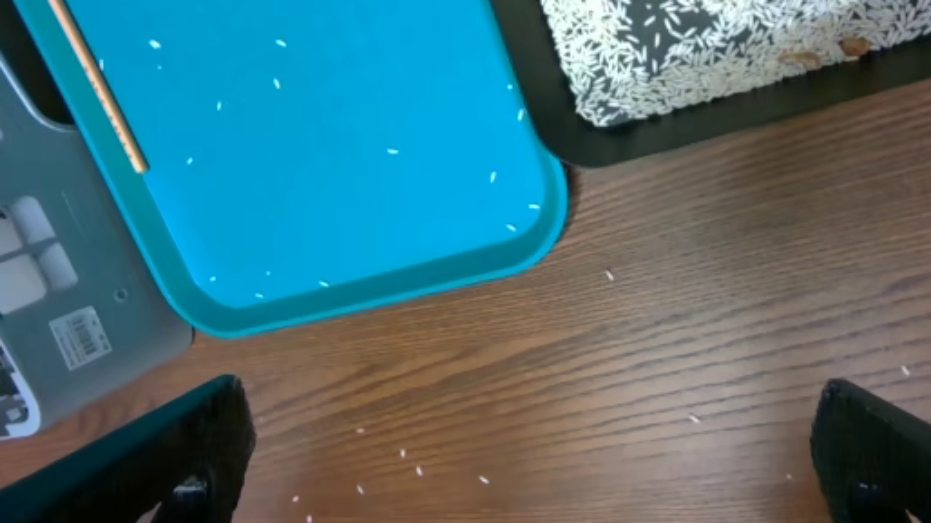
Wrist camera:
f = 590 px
The gripper's remaining advance to be level with the teal tray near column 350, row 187 is 239 mm.
Horizontally, the teal tray is offset from the gripper to the left.
